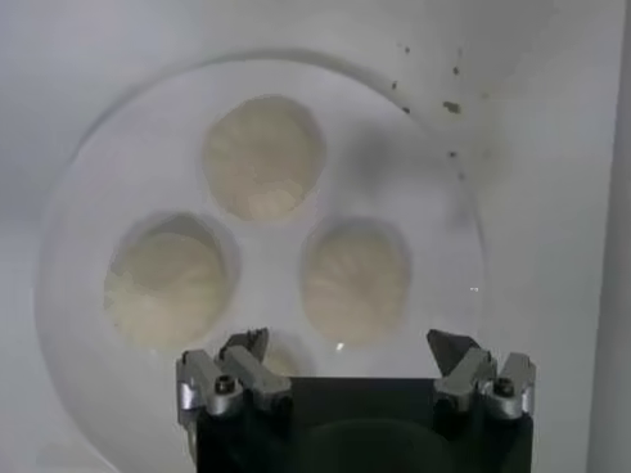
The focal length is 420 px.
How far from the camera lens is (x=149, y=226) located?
0.308 metres

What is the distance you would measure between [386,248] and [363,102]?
11.2cm

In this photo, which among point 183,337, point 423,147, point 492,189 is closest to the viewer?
point 183,337

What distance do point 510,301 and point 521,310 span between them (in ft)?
0.040

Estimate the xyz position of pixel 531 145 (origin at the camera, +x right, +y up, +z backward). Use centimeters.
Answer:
(18.3, 7.7, -34.9)

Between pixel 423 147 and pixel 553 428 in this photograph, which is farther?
pixel 553 428

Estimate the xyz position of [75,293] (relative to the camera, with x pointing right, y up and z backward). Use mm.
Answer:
(-167, -40, -298)

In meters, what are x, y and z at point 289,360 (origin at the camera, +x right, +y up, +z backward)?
(-0.019, -0.095, -0.321)

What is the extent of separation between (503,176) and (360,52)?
0.510 feet

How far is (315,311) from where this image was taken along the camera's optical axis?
1.061 feet

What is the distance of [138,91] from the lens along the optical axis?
315mm

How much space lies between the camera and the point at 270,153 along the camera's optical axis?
314 millimetres

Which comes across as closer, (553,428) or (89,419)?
(89,419)

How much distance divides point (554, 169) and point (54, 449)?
0.446 meters

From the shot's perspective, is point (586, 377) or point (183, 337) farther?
point (586, 377)

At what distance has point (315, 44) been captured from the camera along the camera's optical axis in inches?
12.97

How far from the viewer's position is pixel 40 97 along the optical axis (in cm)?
30.7

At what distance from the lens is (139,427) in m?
0.306

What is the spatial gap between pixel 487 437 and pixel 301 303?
7.91 inches

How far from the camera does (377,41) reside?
334 millimetres

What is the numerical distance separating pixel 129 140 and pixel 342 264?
176 mm

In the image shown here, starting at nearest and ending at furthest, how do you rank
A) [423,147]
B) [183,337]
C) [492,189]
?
[183,337], [423,147], [492,189]

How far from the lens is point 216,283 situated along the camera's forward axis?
0.302 meters
